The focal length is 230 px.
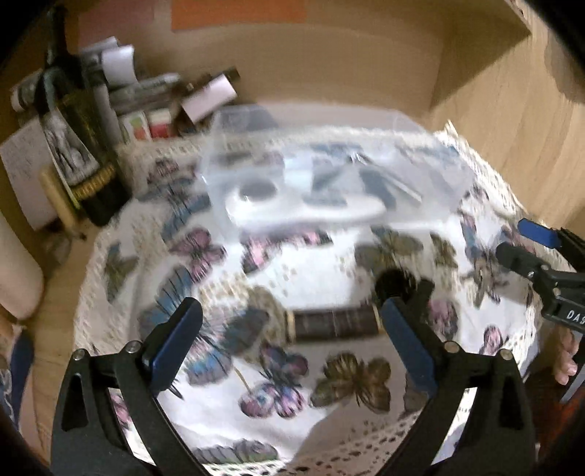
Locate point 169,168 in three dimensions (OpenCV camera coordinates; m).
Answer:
(-0.155, -0.085, 0.243)

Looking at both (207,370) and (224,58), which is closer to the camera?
(207,370)

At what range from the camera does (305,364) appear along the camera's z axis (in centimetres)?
12.8

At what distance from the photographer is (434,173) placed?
6.51 inches

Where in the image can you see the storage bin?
(329,161)

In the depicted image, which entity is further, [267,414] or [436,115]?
[436,115]

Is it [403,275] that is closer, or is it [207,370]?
[207,370]

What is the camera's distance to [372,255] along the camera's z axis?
187 mm

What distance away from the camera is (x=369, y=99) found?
0.36 metres

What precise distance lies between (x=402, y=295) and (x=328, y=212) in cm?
9.1

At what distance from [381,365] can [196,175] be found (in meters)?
0.27

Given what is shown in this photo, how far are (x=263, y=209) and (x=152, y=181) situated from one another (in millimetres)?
175

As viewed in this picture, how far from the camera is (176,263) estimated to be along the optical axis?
17.0cm

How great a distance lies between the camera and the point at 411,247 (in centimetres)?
19.5

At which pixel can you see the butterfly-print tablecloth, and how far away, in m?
(322, 264), 0.179 m

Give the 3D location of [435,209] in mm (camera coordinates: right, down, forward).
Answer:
(153, -30, 206)

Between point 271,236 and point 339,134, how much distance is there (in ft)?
0.78

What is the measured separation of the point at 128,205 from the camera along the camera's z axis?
0.675ft

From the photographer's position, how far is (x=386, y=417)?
3.91 inches
